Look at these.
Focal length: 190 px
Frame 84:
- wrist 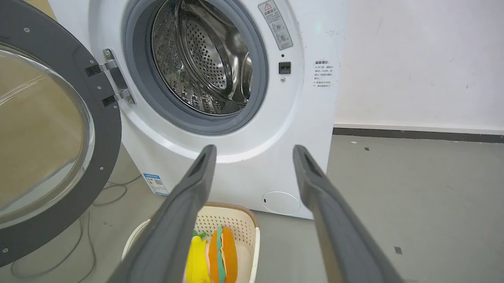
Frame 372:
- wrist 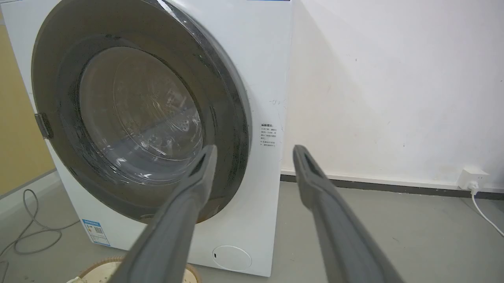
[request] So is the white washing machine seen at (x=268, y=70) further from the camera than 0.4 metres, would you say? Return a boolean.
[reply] False
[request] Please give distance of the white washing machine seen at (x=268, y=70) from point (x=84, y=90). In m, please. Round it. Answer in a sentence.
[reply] The distance of the white washing machine seen at (x=268, y=70) from point (x=84, y=90) is about 0.40 metres.
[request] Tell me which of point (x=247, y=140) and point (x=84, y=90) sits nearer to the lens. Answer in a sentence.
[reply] Comparing point (x=247, y=140) with point (x=84, y=90), the nearer to the camera is point (x=247, y=140).
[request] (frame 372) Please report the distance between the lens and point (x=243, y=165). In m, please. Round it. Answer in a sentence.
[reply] Measured from the camera, point (x=243, y=165) is 0.35 metres away.
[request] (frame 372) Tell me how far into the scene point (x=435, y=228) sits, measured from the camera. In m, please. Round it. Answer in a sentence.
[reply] The camera is separated from point (x=435, y=228) by 0.73 metres.
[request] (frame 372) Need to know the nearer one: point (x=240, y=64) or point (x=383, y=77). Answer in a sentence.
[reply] Checking point (x=240, y=64) against point (x=383, y=77), the one with less depth is point (x=240, y=64).
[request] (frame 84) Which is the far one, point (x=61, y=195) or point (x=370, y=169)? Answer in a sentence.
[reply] Measured from the camera, the farther of point (x=61, y=195) and point (x=370, y=169) is point (x=370, y=169).
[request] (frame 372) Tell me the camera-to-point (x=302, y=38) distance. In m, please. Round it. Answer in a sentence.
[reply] Point (x=302, y=38) has a depth from the camera of 0.76 metres.
